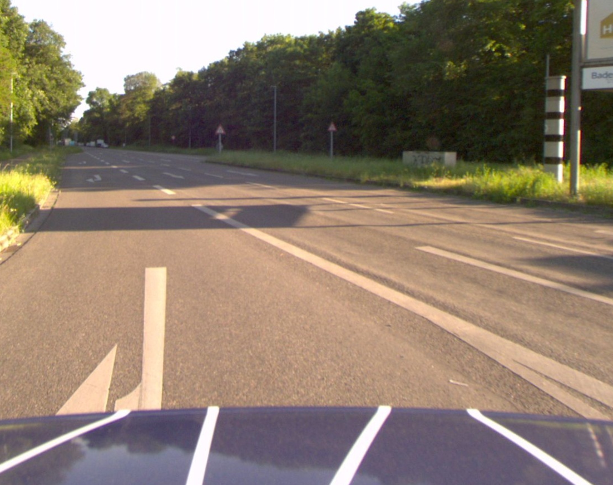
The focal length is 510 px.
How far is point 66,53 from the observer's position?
2547 inches

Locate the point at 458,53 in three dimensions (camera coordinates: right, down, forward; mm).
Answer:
(10704, -13599, 37176)

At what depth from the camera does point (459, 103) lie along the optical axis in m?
36.9

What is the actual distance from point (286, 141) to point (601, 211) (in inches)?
2018

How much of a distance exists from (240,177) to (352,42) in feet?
138

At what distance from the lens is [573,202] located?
39.5 feet

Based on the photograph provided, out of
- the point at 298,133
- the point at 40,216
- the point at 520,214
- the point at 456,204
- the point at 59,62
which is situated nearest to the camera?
the point at 40,216

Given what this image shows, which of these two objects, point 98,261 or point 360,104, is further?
point 360,104

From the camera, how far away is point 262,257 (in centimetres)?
747

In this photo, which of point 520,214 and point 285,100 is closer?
point 520,214

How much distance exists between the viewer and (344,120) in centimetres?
4929

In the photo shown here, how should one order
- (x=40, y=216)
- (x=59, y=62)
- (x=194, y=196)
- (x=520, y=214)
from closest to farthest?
(x=40, y=216) → (x=520, y=214) → (x=194, y=196) → (x=59, y=62)

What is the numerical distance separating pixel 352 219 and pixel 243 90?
210 feet

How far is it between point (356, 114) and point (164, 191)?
31251 mm

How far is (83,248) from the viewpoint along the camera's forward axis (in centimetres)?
781

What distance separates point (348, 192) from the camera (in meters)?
16.3

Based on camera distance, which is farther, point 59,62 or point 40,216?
point 59,62

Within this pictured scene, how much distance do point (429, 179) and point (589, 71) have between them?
22.5 feet

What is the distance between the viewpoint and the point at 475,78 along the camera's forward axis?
3737 cm

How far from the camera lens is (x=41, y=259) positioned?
7122 mm

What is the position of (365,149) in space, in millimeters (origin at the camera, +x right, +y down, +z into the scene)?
(4980, -8379, 46046)

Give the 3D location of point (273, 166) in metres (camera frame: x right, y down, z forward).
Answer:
(-1.82, -3.93, 26.26)

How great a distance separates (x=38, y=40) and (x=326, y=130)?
4552cm
